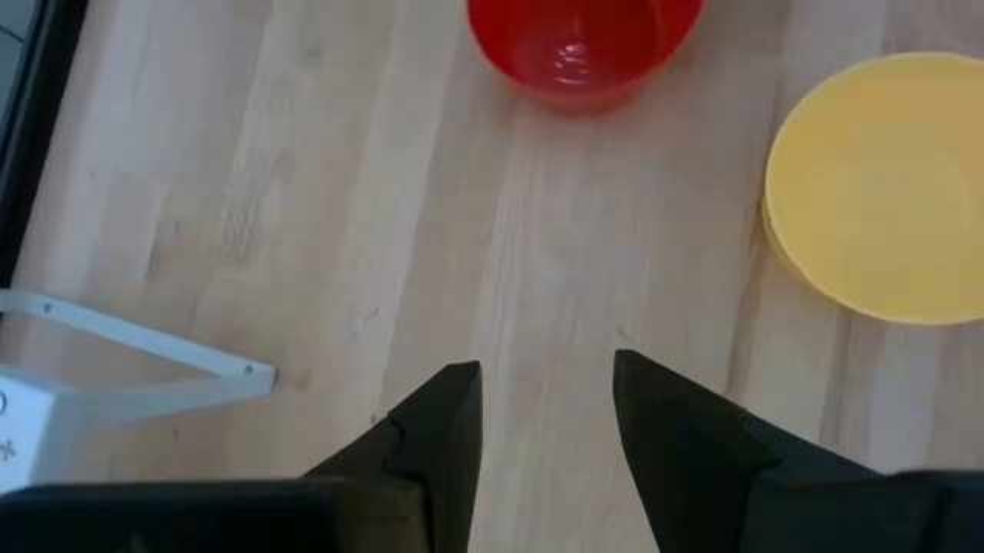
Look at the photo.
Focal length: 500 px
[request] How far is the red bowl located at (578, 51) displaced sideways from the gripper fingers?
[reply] Right 3.8 centimeters
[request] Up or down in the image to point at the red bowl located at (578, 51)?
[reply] Up
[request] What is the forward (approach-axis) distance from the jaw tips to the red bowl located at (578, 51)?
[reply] 22.9 centimeters
